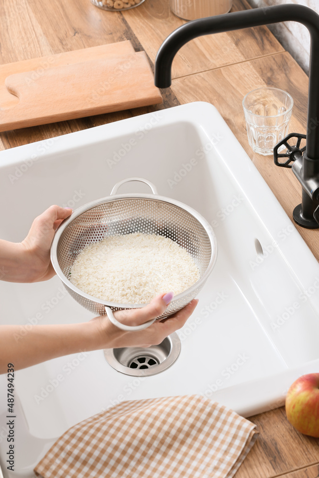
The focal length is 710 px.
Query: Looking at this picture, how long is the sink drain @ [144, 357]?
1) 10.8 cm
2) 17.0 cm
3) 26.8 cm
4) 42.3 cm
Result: 1
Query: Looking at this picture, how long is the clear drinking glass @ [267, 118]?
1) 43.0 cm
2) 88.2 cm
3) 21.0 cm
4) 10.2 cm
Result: 4
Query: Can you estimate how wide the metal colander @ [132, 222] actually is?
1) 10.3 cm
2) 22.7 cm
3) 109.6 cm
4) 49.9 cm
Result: 2
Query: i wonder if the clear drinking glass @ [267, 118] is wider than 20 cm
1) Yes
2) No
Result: 2
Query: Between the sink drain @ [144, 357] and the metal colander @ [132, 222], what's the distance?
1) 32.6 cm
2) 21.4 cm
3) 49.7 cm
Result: 2
